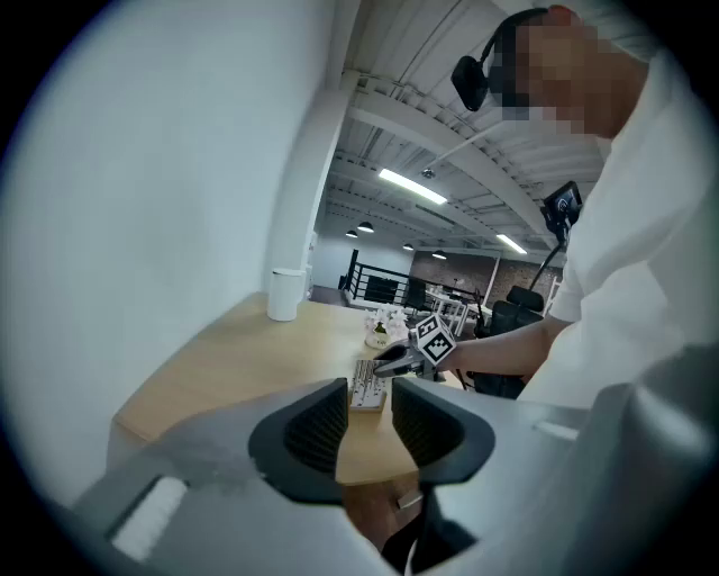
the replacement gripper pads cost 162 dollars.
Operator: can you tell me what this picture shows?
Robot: a person in a white shirt and a head-mounted device works at a light wooden table in an open office, with gripper jaws in the foreground and white flowers and a white container on the table.
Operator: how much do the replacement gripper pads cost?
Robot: 162 dollars
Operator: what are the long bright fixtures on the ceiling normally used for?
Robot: lighting up the room
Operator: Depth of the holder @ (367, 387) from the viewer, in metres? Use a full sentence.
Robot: From where the picture was taken, the holder @ (367, 387) is about 0.38 m away.
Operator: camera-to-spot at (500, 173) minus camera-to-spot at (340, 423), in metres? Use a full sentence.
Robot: The distance from the camera to the spot at (500, 173) exceeds that to the spot at (340, 423) by 1.65 m.
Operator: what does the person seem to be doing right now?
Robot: they seem to be handling a small patterned object on the table with a hand-held gripper.
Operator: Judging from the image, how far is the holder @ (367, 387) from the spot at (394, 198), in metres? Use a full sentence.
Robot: A string stretched from the holder @ (367, 387) to the spot at (394, 198) would measure 4.19 m.
